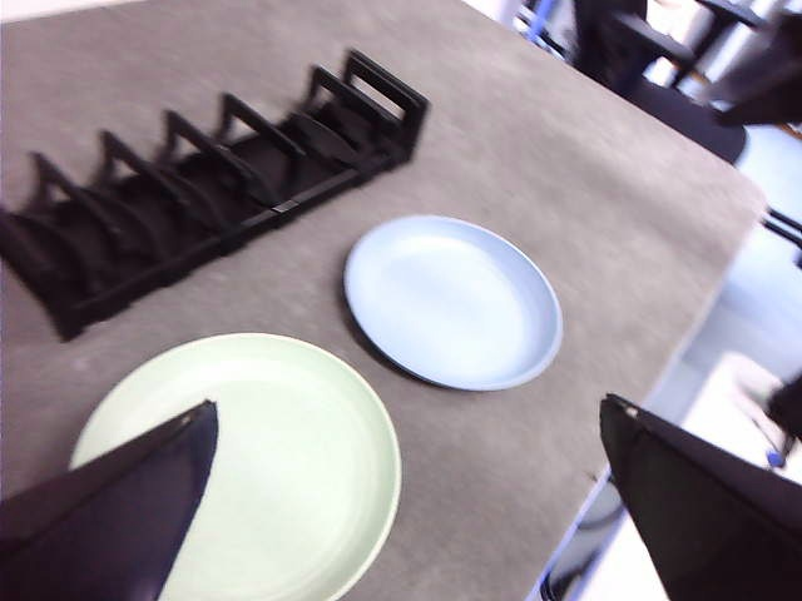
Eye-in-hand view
gap fingertips the blue plate at 451,302 ... 41.1 centimeters
the green plate at 252,465 sideways correction ... left 10.8 centimeters
the green plate at 252,465 depth estimate ... 38.6 centimeters
